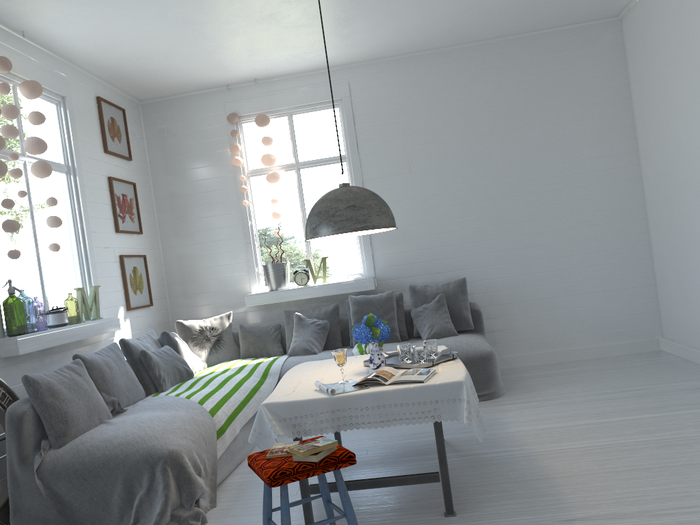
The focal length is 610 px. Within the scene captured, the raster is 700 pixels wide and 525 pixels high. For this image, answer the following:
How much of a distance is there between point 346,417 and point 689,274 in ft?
13.9

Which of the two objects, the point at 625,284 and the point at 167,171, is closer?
the point at 625,284

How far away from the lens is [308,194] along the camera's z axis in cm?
714

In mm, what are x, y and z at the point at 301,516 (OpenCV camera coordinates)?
(-282, 1404, 3502)

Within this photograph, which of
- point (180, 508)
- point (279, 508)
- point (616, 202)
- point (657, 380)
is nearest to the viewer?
point (279, 508)

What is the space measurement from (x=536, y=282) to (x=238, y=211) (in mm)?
3526

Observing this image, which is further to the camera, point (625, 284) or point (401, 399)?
point (625, 284)

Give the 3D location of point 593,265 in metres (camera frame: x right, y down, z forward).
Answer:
(2.71, -0.09, 6.74)

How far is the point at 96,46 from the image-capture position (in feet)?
18.1

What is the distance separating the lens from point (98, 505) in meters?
3.63

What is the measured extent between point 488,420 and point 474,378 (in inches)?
27.3

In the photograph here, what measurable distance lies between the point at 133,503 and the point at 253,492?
77cm

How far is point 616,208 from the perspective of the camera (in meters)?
6.70

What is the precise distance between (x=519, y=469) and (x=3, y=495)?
3288 millimetres

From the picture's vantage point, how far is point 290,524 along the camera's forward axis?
266cm

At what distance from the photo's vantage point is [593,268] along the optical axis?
266 inches

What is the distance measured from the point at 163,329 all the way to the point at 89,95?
2.66m

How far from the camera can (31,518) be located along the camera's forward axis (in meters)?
3.71

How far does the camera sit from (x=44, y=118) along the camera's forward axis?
497 centimetres

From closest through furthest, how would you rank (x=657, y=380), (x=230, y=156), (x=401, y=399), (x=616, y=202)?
(x=401, y=399)
(x=657, y=380)
(x=616, y=202)
(x=230, y=156)

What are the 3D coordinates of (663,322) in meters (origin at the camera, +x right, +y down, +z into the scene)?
(3.41, 0.53, 6.59)

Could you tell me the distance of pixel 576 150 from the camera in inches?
265

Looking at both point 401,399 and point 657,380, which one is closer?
point 401,399
